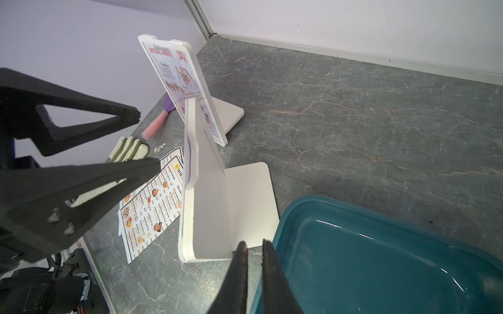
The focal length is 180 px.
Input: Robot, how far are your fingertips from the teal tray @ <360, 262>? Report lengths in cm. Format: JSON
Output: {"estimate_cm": 24.7}
